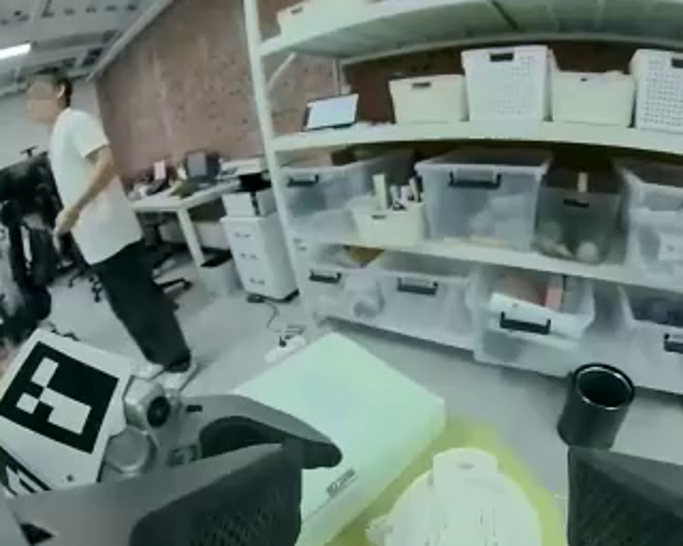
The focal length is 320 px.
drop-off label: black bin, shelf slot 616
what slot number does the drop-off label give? slot 616
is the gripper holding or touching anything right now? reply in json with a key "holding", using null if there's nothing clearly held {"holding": null}
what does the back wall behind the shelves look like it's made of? it looks like it's made of reddish-brown brick.
Depth to pixel (x=671, y=434), please. In cm, please. Roughly is fine. Number only. 72
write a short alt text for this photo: a robot's gripper view of a workspace with storage shelves full of bins and someone standing off to the left.
